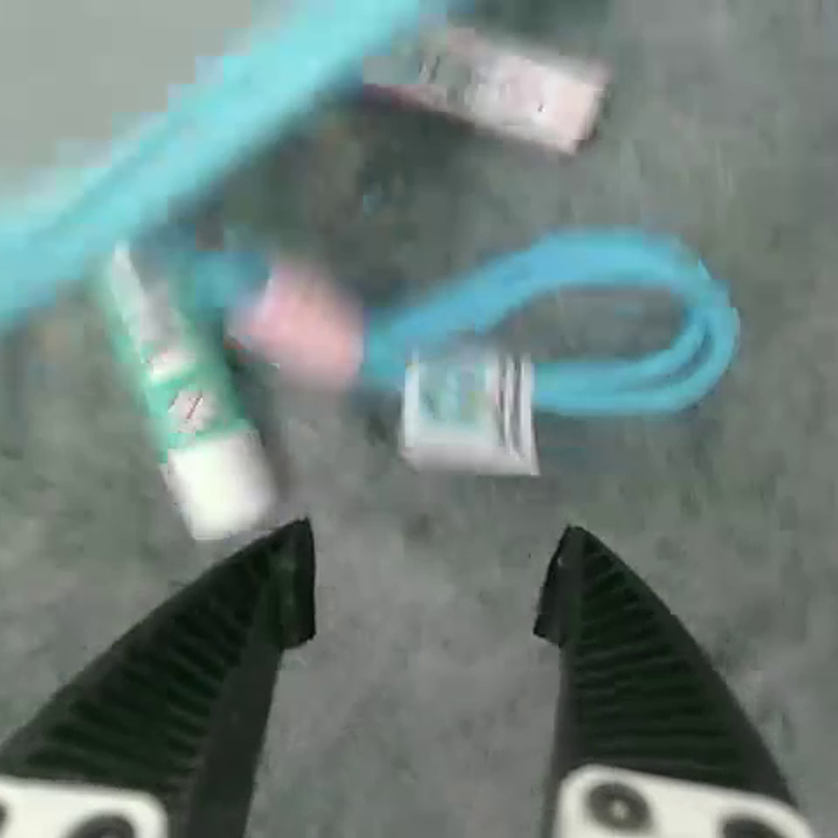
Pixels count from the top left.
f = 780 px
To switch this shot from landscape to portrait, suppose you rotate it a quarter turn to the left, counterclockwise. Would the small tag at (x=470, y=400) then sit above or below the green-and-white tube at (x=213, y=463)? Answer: Above
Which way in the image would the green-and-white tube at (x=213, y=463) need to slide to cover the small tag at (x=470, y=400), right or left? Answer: Right
